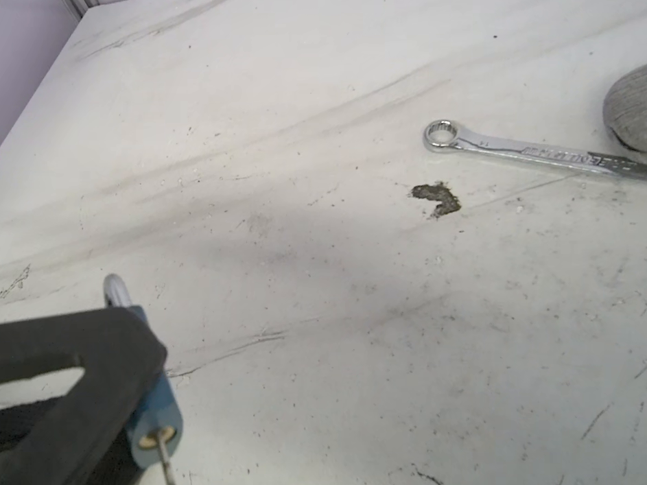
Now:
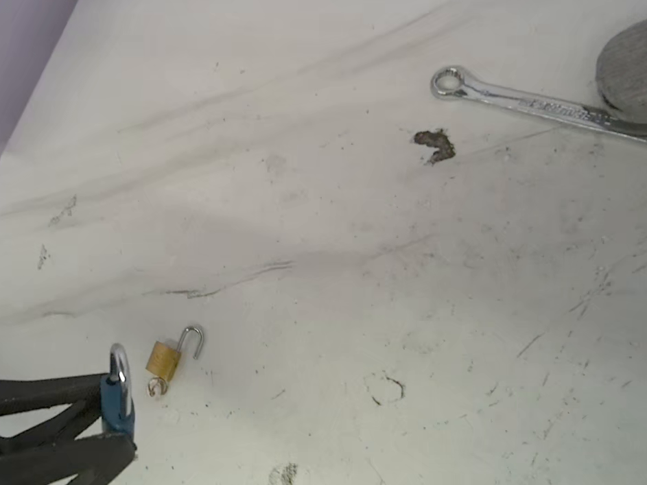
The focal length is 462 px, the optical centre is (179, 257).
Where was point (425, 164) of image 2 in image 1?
[428, 218]
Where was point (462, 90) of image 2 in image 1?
[457, 143]
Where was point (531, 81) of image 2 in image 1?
[530, 132]
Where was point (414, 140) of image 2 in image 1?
[413, 194]
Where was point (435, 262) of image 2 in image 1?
[457, 325]
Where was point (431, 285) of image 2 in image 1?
[456, 352]
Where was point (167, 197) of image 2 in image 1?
[135, 263]
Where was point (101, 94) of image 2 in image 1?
[63, 161]
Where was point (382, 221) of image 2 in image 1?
[387, 281]
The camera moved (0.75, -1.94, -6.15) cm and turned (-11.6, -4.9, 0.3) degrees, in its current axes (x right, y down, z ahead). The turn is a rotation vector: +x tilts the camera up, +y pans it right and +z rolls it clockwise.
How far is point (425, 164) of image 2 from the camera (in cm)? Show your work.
Same point in image 1: (428, 218)
Lens distortion: small
With the camera's turn undone = (428, 218) rotated by (11.6, 4.9, -0.3) degrees = (493, 114)
Shift in x = 493 - 425 = 68 px
Pixels from centre = 493 - 179 = 314 px
Depth = (focal length * move right - pixels from centre * move ahead) / shift = (462 * 0.75 - 314 * (-6.15)) / 68 = (346.5 - (-1931.1)) / 68 = 2277.6 / 68 = 33.5 cm
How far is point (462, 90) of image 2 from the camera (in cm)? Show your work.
Same point in image 1: (457, 143)
Lens distortion: small, but non-square pixels can throw off triangulation
Depth ≈ 33.5 cm
